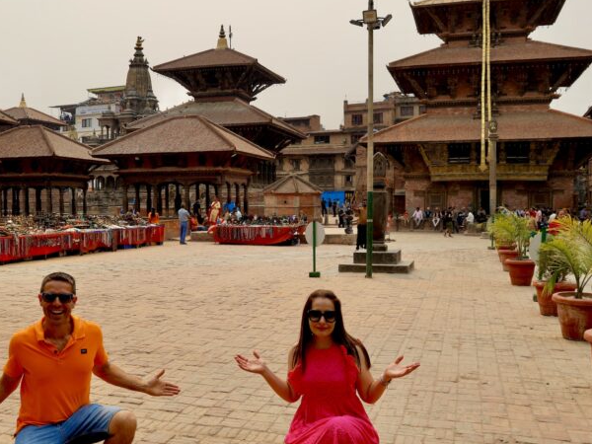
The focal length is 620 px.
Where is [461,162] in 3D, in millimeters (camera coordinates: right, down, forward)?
(9944, -3590, 38147)

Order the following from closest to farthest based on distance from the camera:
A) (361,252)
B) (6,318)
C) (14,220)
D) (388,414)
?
(388,414)
(6,318)
(361,252)
(14,220)

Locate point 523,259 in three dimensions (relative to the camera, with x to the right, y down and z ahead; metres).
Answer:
(5.08, 0.86, 14.19)

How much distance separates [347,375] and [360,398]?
51 cm

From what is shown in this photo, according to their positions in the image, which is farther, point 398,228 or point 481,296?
point 398,228

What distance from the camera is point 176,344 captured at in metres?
8.10

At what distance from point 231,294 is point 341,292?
2269 mm

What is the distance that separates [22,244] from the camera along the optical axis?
18.6 m

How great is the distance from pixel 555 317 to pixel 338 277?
19.5 ft

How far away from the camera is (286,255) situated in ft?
71.0

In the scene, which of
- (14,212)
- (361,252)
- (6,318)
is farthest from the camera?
(14,212)

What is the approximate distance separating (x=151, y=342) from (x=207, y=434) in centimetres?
338

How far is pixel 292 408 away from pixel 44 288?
286 centimetres

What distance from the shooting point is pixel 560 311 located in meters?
8.55

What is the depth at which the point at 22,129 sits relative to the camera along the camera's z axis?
1407 inches

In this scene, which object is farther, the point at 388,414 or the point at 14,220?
the point at 14,220

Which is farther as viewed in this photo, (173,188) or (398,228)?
(173,188)

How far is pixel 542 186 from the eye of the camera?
37.9 m

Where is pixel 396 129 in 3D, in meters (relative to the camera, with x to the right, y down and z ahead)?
(6.18, -5.71, 38.99)

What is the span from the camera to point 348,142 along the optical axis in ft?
235

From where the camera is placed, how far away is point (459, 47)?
40.2 meters

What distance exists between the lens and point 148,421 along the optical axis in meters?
5.32

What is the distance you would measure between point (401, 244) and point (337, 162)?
4354 centimetres
